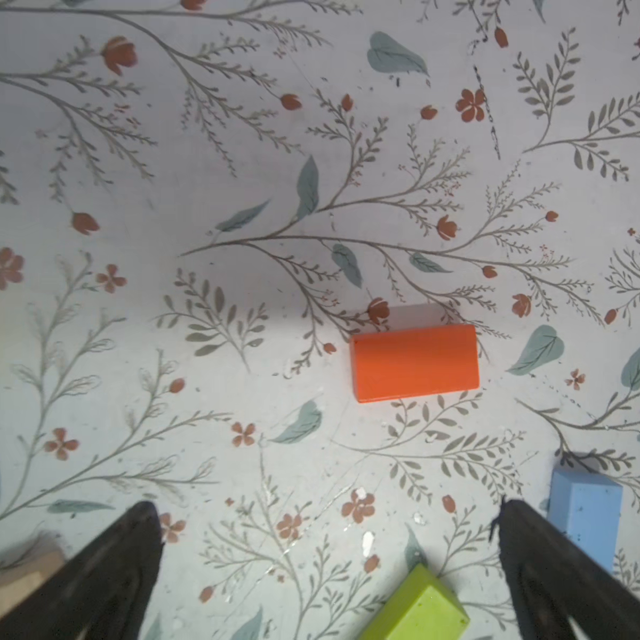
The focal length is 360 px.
Drag the light blue block at column 585, row 496 horizontally toward the nearest side edge of the frame. Which of its sides is at the front, left or right?
A. right
B. left
=> A
With y pointing up, when moving the mouse from the Supermarket block at column 422, row 612 to the light blue block at column 585, row 496, is the vertical offset negative or positive?
A. negative
B. positive
=> B
If I want a cropped picture showing the tan block at column 17, row 583 without the Supermarket block at column 422, row 612, should I cut from the right or left side?
A. right
B. left
=> A
If you slide a card upward over the picture from the bottom, which of the light blue block at column 585, row 496 or the orange block at column 412, row 363 disappears sooner?
A. the orange block
B. the light blue block
=> B
Wedging a spacer between the light blue block at column 585, row 496 and the tan block at column 17, row 583, should it be placed just left or right of the light blue block at column 585, row 496 in the image?
A. right
B. left
=> B
